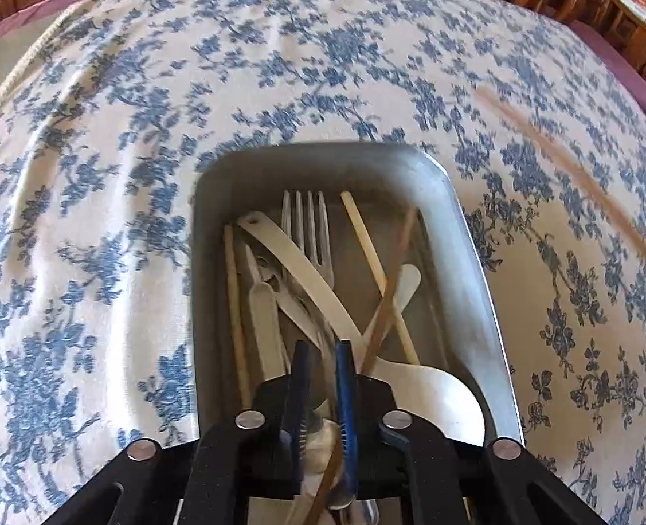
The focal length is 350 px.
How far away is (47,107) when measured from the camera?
0.241m

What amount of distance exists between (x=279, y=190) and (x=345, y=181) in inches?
1.41

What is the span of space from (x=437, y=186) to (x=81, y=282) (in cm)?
21.0

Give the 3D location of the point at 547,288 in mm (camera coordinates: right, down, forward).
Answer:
(152, 18, 204)

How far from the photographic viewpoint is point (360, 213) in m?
0.204

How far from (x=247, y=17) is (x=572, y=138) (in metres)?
0.380

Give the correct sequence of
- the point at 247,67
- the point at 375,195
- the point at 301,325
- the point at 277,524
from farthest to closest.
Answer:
1. the point at 247,67
2. the point at 375,195
3. the point at 301,325
4. the point at 277,524

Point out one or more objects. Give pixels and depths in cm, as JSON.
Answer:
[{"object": "metal tray", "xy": [474, 275], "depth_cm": 14.7}, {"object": "brown chopstick", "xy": [391, 275], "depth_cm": 18.3}, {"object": "fork", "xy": [305, 224], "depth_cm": 18.7}]

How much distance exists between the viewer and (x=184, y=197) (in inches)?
8.18

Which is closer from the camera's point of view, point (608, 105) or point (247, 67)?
point (247, 67)

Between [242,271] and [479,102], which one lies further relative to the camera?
[479,102]

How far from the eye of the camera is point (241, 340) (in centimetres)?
16.8

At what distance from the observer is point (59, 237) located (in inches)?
7.35

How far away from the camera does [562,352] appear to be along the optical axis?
0.184m

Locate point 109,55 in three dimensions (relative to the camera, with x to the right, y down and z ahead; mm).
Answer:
(-231, -224, 281)

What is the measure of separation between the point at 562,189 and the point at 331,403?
0.845 ft

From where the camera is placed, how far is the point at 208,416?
12.0 cm

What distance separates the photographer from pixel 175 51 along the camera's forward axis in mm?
284
